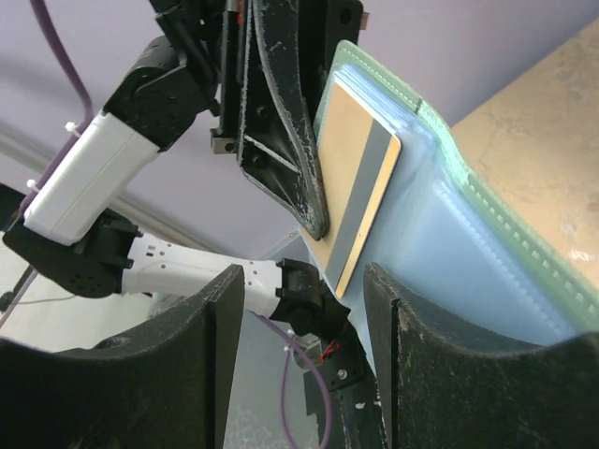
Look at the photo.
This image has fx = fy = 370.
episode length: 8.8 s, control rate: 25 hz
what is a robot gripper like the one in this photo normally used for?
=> it's used for grabbing and holding things.
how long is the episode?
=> 8.8 s
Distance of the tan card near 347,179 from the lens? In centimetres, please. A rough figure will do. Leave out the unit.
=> 16
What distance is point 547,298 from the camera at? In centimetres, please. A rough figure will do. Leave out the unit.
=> 9
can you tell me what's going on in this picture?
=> a white and black robot arm is reaching in with its gripper at a tan card with a dark stripe, which is against a light blue surface with a green edge, while another gripper's black fingers show at the bottom.
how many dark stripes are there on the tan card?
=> there's one dark stripe on it.
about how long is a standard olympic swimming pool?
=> it's 50 metres long.
